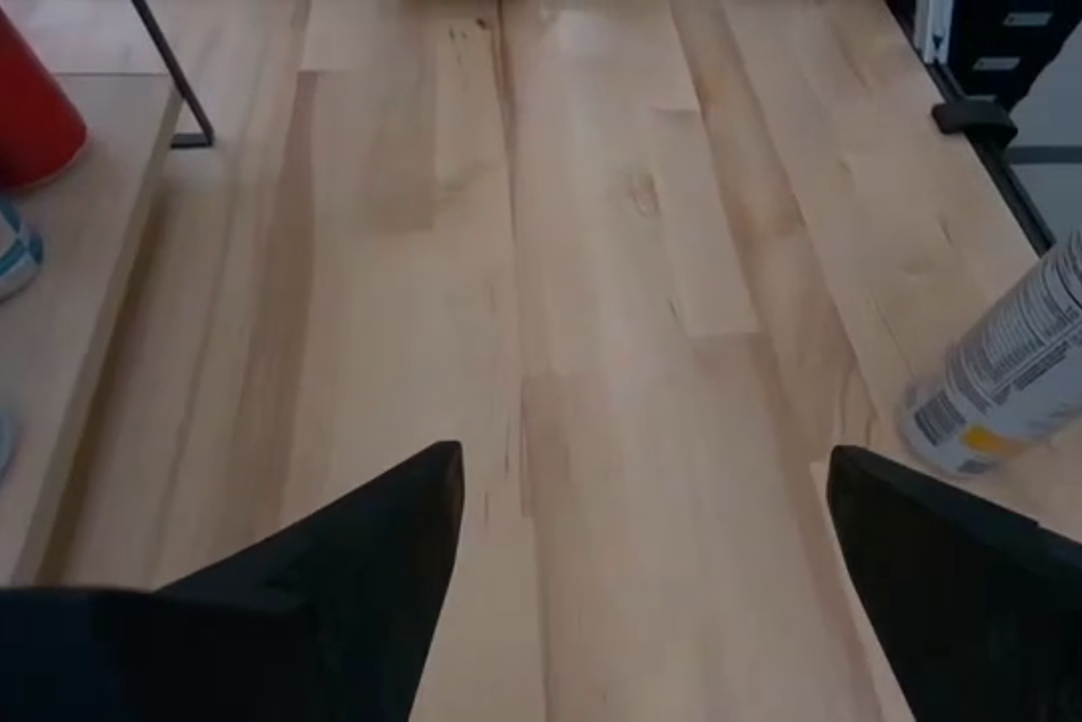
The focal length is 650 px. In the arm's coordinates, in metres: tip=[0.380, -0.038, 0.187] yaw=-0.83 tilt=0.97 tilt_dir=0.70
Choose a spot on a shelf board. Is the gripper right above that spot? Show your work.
Shelf board: pixel (33, 341)
Spot straight below the gripper: (602, 688)
Gap right in the image ~ -0.248 m
Gap up in the image ~ 0.121 m
Image right, in the arm's axes = (cos(yaw), sin(yaw)) = (cos(-0.83), sin(-0.83)) = (0.675, -0.738)
Image up, in the arm's axes = (-sin(yaw), cos(yaw)) = (0.738, 0.675)
Move = gap right * image right + gap up * image up = -0.248 * (0.675, -0.738) + 0.121 * (0.738, 0.675) = (-0.078, 0.265) m
New position = tip + move = (0.380, -0.038) + (-0.078, 0.265) = (0.302, 0.227) m
Distance to move = sqrt((-0.078)**2 + 0.265**2) = 0.276 m
Lined up (within 0.02 m)? 0.276 >= 0.02, so no
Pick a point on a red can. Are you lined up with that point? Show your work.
Red can: pixel (25, 131)
Spot straight below the gripper: (602, 688)
Gap right in the image ~ -0.272 m
Gap up in the image ~ 0.212 m
Image right, in the arm's axes = (cos(yaw), sin(yaw)) = (cos(-0.83), sin(-0.83)) = (0.675, -0.738)
Image up, in the arm's axes = (-sin(yaw), cos(yaw)) = (0.738, 0.675)
Move = gap right * image right + gap up * image up = -0.272 * (0.675, -0.738) + 0.212 * (0.738, 0.675) = (-0.027, 0.344) m
New position = tip + move = (0.380, -0.038) + (-0.027, 0.344) = (0.353, 0.306) m
Distance to move = sqrt((-0.027)**2 + 0.344**2) = 0.345 m
Lined up (within 0.02 m)? 0.345 >= 0.02, so no
